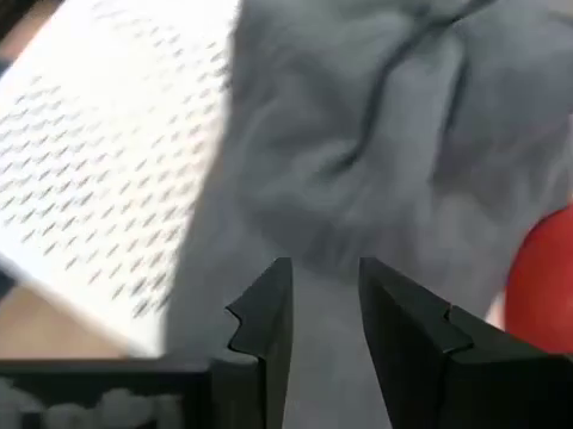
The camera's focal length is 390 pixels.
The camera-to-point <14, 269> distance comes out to 22cm.
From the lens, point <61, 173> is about 24cm away.
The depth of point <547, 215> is 21cm.
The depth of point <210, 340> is 6cm.
